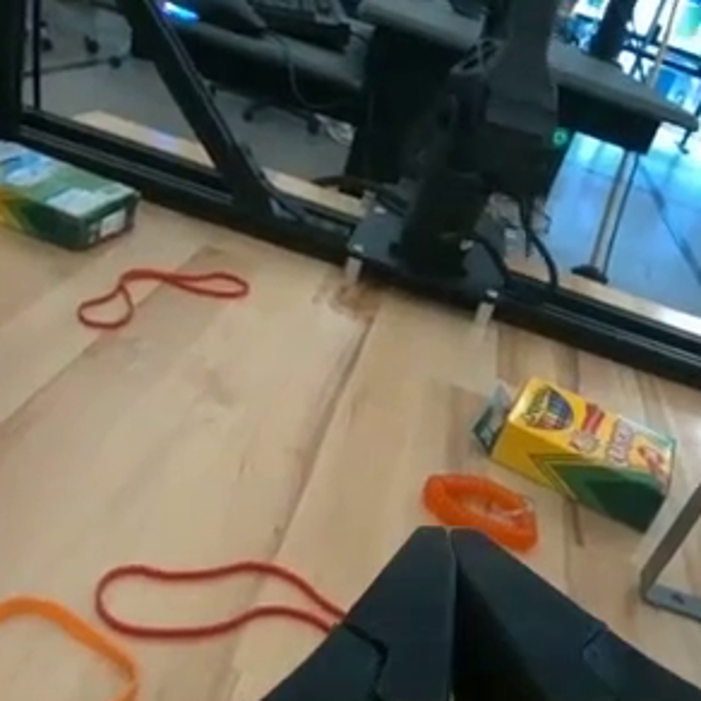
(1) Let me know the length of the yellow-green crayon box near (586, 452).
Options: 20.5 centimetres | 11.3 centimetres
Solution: 11.3 centimetres
